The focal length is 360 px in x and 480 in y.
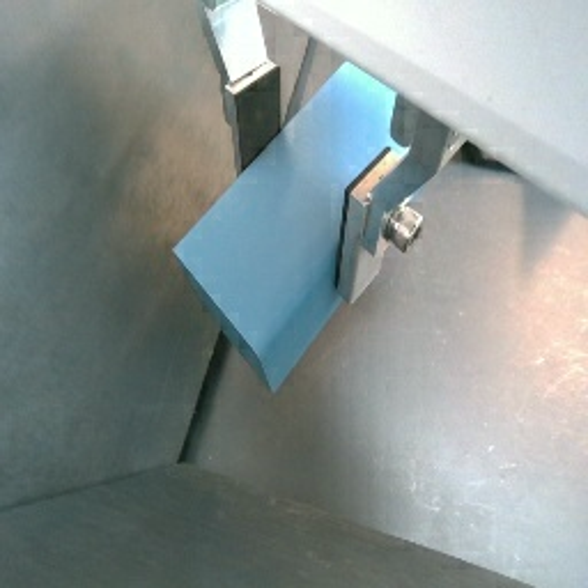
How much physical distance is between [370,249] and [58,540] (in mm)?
120

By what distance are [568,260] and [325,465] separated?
0.184 m

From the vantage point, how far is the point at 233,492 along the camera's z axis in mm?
156

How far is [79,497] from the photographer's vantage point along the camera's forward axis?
0.132 meters

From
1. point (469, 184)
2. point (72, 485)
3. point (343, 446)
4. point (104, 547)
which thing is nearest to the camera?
point (104, 547)

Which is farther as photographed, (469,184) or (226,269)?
(469,184)

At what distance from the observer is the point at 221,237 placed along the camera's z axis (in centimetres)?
12.9

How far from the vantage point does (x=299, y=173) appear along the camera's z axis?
13.6cm

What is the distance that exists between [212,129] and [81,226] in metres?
0.096

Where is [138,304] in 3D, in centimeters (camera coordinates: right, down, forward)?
(-7.0, 0.4, 16.9)

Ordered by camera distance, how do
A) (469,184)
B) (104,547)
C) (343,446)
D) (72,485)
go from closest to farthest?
1. (104,547)
2. (72,485)
3. (343,446)
4. (469,184)

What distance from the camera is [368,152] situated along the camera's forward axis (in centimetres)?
13.6

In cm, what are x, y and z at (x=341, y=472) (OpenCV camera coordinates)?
(2.6, 6.4, 17.1)

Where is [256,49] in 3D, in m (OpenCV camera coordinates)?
(-0.011, -0.067, 0.130)

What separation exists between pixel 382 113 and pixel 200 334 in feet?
0.386

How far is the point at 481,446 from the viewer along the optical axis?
17.4cm

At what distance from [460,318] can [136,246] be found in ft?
0.587

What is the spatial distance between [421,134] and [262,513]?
12.2cm

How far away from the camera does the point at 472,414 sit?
18.1cm

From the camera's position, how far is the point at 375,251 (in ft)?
0.360

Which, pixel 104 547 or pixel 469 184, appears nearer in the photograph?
pixel 104 547

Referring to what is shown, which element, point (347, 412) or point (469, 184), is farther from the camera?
point (469, 184)

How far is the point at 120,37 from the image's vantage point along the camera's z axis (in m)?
0.192
